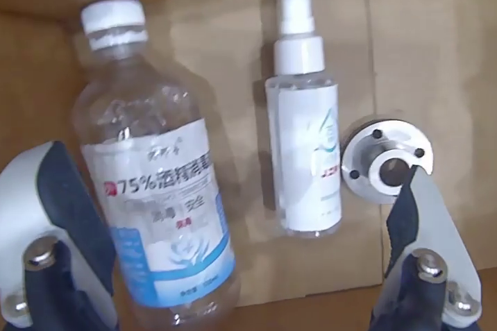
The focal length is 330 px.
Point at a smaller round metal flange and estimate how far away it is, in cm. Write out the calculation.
Location: (380, 153)
Edges: (348, 187), (420, 131)
Size in the image = √((420 - 348)² + (187 - 131)²) = 91 px
Actual size ≈ 5.7 cm
Distance = focal length × actual size / size in the image = 330 × 5.7 / 91 = 20.7 cm
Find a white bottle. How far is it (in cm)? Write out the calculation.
Location: (302, 94)
Edges: (269, 113), (337, 111)
Size in the image = √((337 - 269)² + (113 - 111)²) = 68 px
Actual size ≈ 3.9 cm
Distance = focal length × actual size / size in the image = 330 × 3.9 / 68 = 18.9 cm
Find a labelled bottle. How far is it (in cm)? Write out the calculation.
Location: (139, 125)
Edges: (94, 183), (207, 146)
Size in the image = √((207 - 94)² + (183 - 146)²) = 119 px
Actual size ≈ 6.2 cm
Distance = focal length × actual size / size in the image = 330 × 6.2 / 119 = 17.2 cm
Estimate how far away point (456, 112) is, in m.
0.208
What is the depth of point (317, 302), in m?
0.244
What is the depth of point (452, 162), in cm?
21.7
